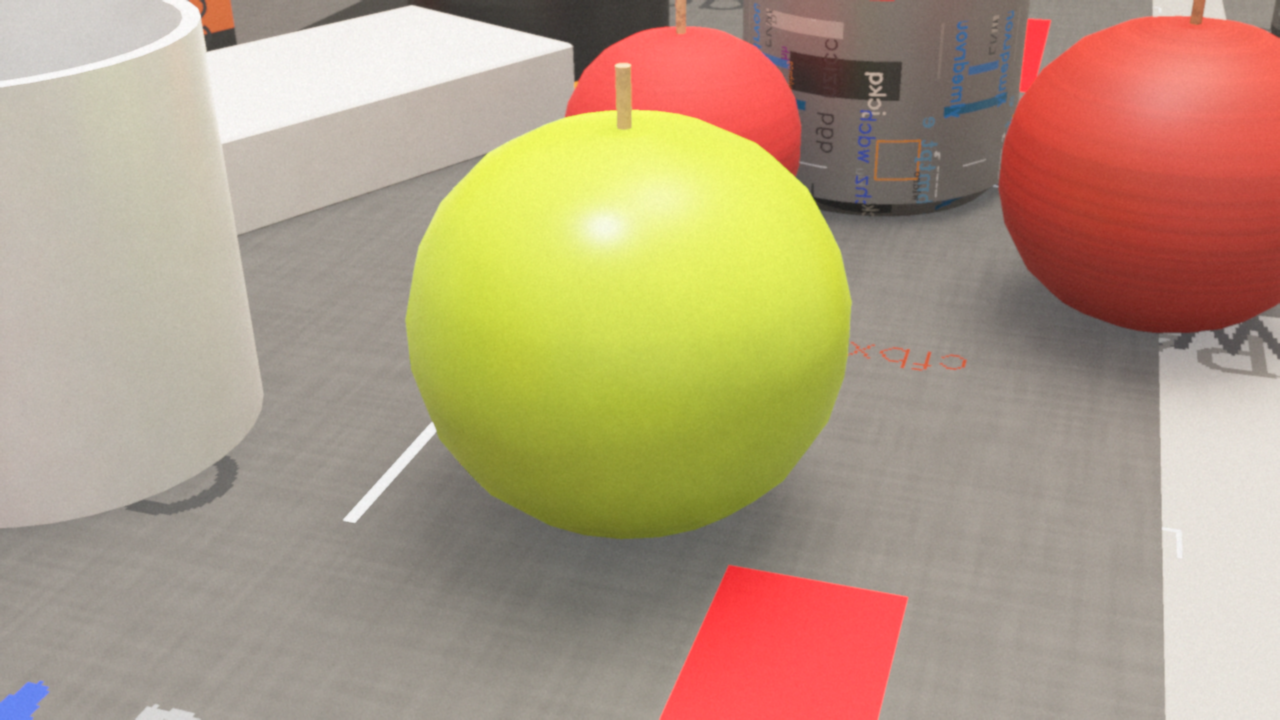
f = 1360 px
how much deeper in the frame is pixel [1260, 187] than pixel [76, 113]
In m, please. 0.044 metres more distance.
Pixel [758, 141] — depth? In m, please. About 0.320 metres from the camera.
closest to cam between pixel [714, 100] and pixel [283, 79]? Pixel [714, 100] is in front.
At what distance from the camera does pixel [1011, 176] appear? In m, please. 0.296 metres, roughly.
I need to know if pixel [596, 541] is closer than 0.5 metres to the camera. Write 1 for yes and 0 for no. 1
